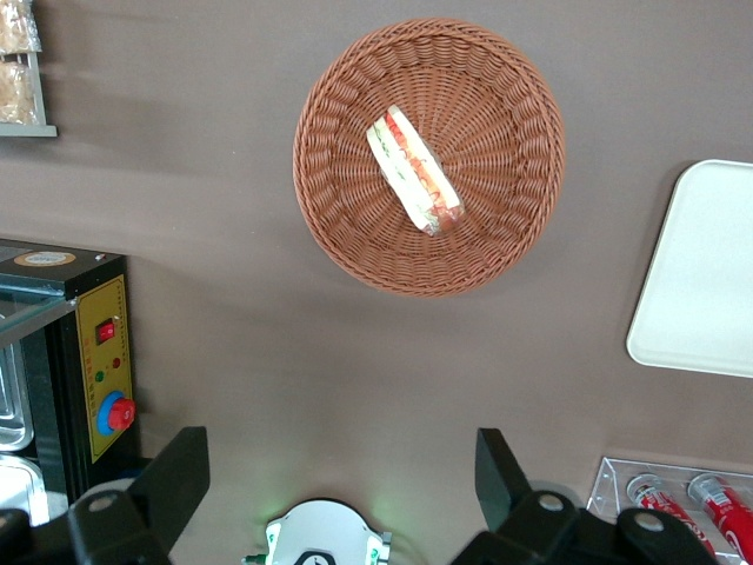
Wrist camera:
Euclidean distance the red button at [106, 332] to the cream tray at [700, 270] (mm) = 753
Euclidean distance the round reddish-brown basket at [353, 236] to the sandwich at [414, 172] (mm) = 131
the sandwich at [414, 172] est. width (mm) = 51
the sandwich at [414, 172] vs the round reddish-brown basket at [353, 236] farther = round reddish-brown basket
